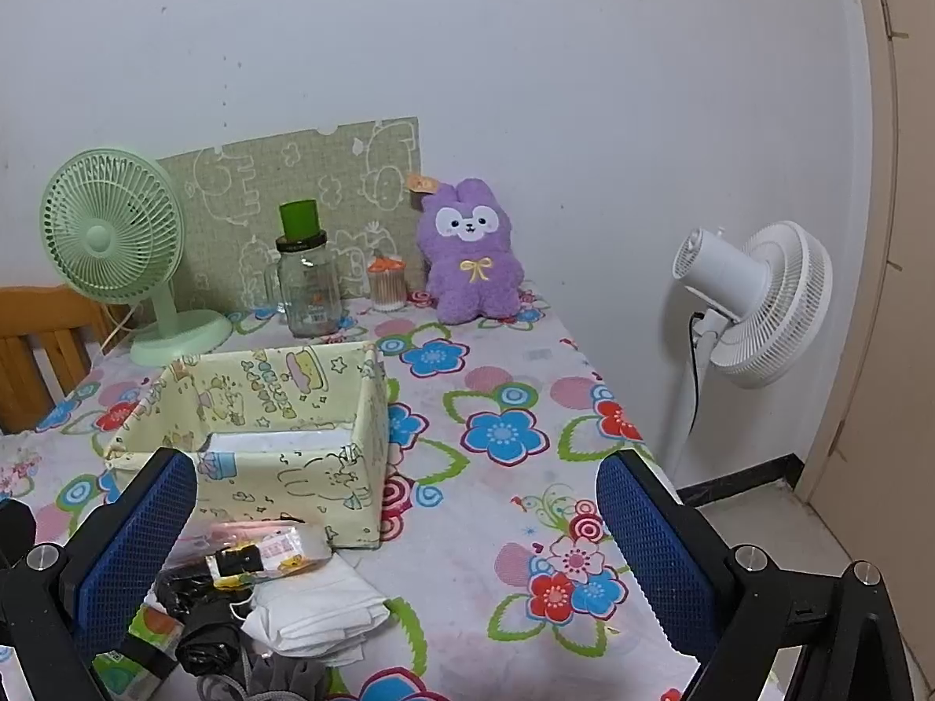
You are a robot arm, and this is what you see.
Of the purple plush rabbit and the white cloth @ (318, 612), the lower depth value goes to the white cloth.
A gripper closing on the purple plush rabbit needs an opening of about 11.9 cm.
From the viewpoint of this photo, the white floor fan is 58.9 cm away.
